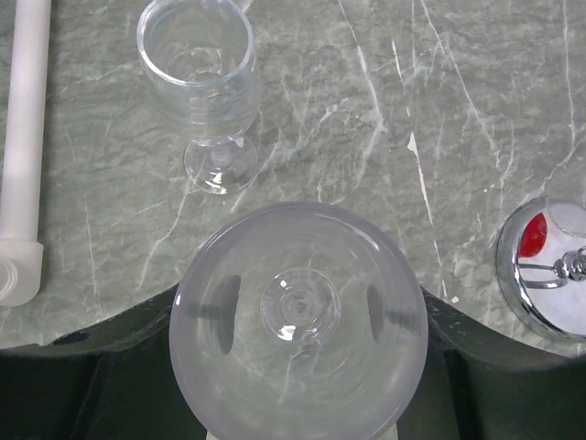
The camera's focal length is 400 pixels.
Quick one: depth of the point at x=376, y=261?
The camera is 10cm from the point at x=376, y=261.

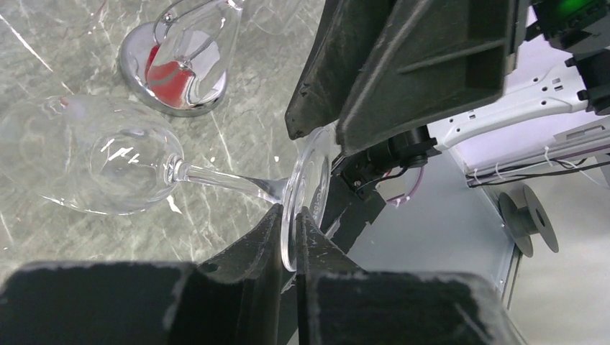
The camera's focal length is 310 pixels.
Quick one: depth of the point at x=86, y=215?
The camera is 35cm from the point at x=86, y=215.

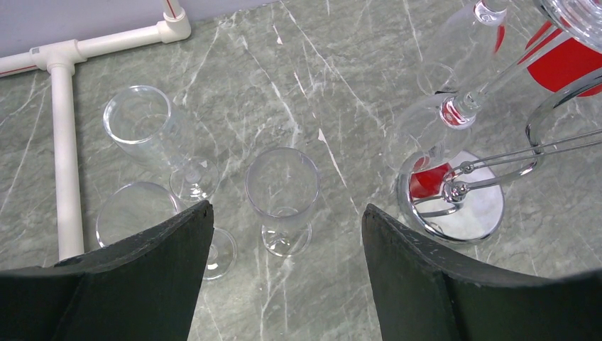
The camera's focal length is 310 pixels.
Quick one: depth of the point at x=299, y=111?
The camera is 48cm from the point at x=299, y=111.

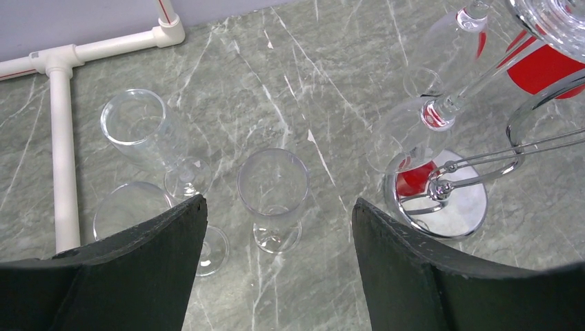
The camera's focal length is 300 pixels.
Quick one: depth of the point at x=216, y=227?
The camera is 41cm from the point at x=216, y=227.

